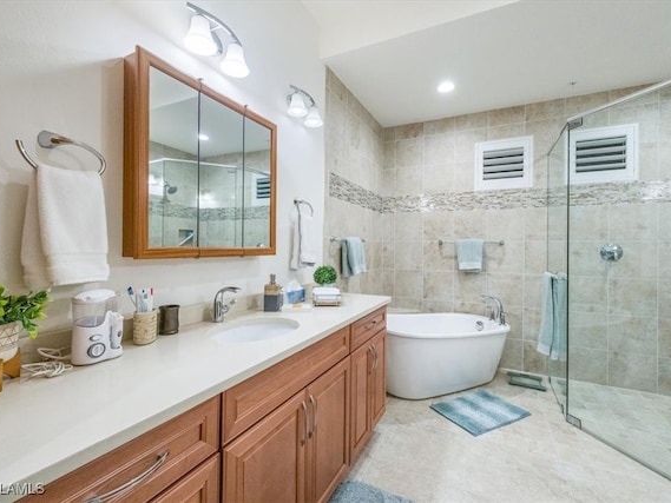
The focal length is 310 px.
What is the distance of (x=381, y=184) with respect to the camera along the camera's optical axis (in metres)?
3.47

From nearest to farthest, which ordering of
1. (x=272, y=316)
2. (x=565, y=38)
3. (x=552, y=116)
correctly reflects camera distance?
(x=272, y=316) < (x=565, y=38) < (x=552, y=116)

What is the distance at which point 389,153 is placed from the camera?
3515 millimetres

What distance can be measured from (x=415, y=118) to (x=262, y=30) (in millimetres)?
2005

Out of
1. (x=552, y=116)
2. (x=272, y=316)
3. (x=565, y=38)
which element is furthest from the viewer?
(x=552, y=116)

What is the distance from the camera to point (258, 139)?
1.67 meters

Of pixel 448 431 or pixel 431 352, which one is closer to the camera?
pixel 448 431

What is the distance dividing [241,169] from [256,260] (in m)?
0.50

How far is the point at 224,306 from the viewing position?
4.69 feet

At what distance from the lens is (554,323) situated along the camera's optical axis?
8.11ft

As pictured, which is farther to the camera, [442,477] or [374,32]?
[374,32]

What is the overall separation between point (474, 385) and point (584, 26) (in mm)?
2679

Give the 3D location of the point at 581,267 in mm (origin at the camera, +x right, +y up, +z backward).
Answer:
(1951, -131, -2398)

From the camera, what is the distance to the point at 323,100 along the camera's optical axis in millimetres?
2344

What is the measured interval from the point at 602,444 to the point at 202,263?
102 inches

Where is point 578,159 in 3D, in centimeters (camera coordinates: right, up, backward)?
(199, 75, -248)

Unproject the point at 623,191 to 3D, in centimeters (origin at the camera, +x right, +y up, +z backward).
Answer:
(230, 48, -241)

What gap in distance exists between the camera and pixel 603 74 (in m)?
2.41

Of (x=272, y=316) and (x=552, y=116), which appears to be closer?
(x=272, y=316)

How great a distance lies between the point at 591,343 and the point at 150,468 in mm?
3033

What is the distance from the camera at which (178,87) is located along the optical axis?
1.26 m

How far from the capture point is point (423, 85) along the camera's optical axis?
8.61 ft

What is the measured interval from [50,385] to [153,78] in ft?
3.43
